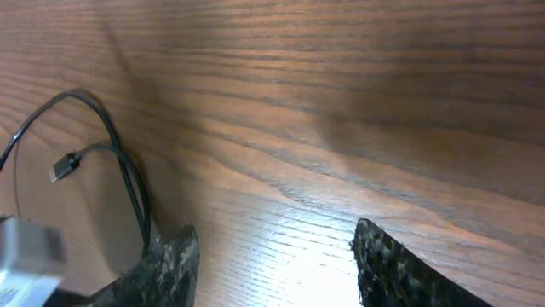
measured fingertip distance to the small plug at (60, 167) (centimetres): 26.2
